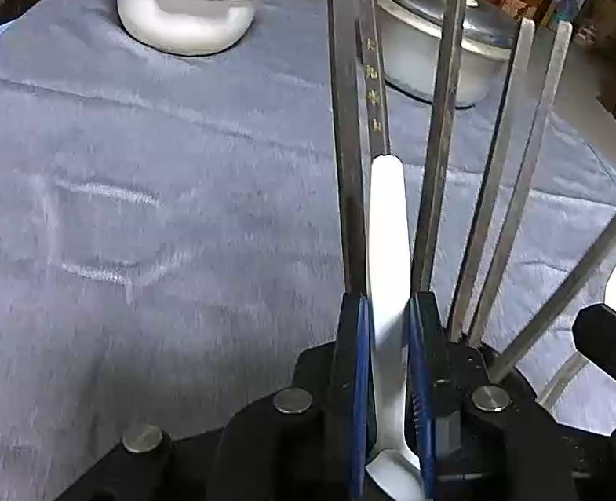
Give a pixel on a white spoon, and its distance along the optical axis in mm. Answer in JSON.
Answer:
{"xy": [391, 242], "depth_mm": 129}

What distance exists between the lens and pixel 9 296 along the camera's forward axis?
0.252 m

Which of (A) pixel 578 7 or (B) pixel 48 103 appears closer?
(B) pixel 48 103

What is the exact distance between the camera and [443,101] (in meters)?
0.141

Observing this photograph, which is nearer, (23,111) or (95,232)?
(95,232)

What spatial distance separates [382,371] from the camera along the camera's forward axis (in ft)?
0.431

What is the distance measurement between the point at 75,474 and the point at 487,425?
21.3 cm

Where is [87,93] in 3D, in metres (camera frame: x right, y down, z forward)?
(-0.208, -0.135, 0.396)

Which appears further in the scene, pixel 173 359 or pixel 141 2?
pixel 141 2

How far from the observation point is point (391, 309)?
0.128 meters

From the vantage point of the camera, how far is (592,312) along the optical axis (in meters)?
0.169

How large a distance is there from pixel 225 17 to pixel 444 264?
31.5 cm

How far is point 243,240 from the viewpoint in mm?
338

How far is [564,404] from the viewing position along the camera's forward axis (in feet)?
0.996

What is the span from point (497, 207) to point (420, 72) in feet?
0.633

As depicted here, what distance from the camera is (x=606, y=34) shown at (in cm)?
370.4

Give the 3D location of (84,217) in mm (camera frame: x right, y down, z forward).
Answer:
(-156, -18, 309)

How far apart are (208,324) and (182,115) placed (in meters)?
0.213
